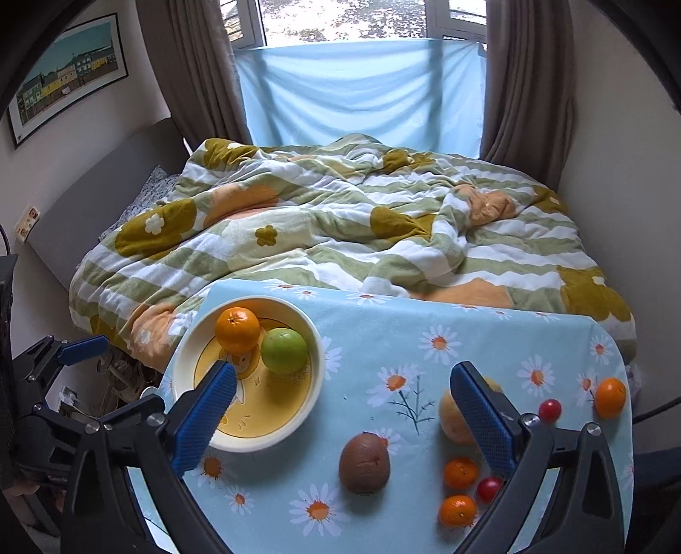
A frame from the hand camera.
[request] Jaw opening for the small green fruit, in meters?
[reply] 0.052
[request] From this vantage point, how far off is the striped quilt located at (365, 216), in meters?
[reply] 0.690
[request] what is distance of the small green fruit to the camera
Give it in meters.
[reply] 0.266
